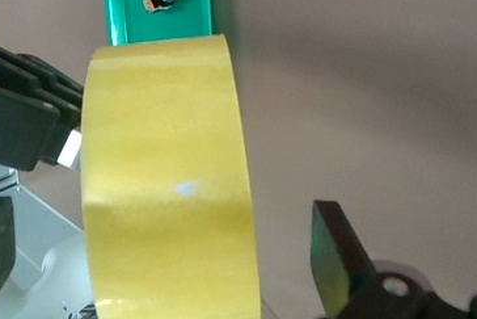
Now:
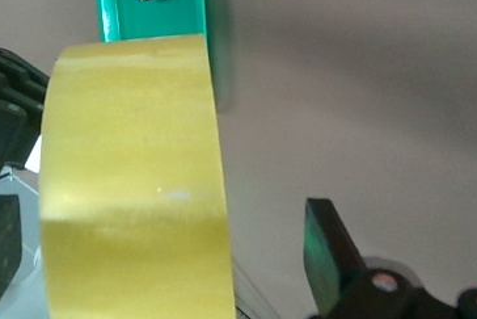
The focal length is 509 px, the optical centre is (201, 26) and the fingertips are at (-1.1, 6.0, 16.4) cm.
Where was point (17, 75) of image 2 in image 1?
[47, 78]
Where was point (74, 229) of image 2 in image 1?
[113, 207]
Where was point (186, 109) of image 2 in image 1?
[212, 100]
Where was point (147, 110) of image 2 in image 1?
[176, 102]
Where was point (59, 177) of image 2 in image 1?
[99, 163]
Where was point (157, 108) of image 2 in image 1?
[185, 99]
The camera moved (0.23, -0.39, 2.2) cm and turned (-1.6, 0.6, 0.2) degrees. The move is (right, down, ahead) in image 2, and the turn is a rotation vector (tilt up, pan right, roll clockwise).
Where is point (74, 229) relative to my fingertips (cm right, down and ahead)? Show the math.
Same point in image 1: (113, 207)
Lens distortion: small
Corrected for the turn = (113, 207) rotated by (1.6, -0.6, -0.2) degrees = (109, 192)
Parallax in y = 192 − 229 = -37 px
Pixels from centre = 192 − 26 = 166 px
Depth = (focal length × move down − pixels from centre × move ahead) ÷ parallax = (509 × (-0.39) − 166 × 2.2) ÷ (-37) = (-198.51 − 365.2) ÷ (-37) = -563.71 ÷ (-37) = 15.2 cm
Right of the camera = (x − centre x) × depth ÷ focal length = (74 − 201) × 15.2 ÷ 509 = -3.8 cm
Down from the camera = (y − centre y) × depth ÷ focal length = (229 − 26) × 15.2 ÷ 509 = 6.1 cm
Offset = (right, down, depth) − fingertips = (-3.8, 6.1, 15.2) − (-1.1, 6.0, 16.4) = (-2.7, 0.1, -1.2) cm
Is that point where the fingertips would close? maybe
